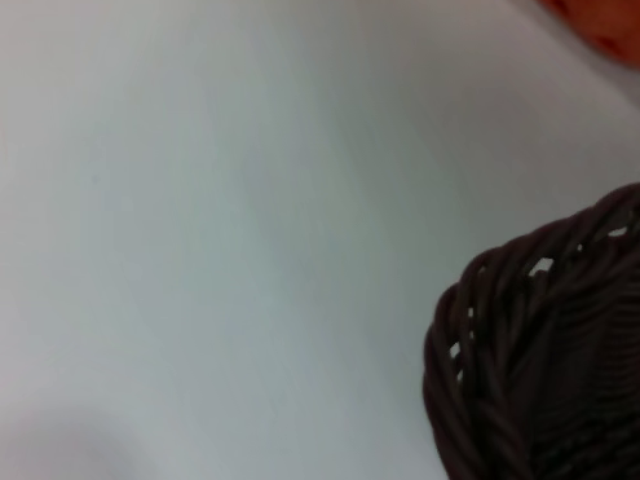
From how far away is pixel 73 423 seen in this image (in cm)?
25.5

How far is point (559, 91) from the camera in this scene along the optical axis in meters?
0.29

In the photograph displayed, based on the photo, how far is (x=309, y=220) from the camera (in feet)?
0.91

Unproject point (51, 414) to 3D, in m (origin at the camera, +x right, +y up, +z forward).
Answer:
(-0.086, -0.056, 0.256)

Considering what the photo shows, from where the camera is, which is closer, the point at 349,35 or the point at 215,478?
the point at 215,478

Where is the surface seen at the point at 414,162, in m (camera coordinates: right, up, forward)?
(0.035, 0.028, 0.285)

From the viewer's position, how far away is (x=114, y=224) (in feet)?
0.91

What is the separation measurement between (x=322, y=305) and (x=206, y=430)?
0.06m

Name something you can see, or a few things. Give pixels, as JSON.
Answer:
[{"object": "brown basket", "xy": [587, 374]}]

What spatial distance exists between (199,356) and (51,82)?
4.62 inches

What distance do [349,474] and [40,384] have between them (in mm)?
104

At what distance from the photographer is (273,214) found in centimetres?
27.8

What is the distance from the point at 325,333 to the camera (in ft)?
0.87

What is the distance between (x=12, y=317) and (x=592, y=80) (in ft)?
0.74

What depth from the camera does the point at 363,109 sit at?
0.29 metres

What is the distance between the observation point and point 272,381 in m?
0.26

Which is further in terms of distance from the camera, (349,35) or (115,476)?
(349,35)
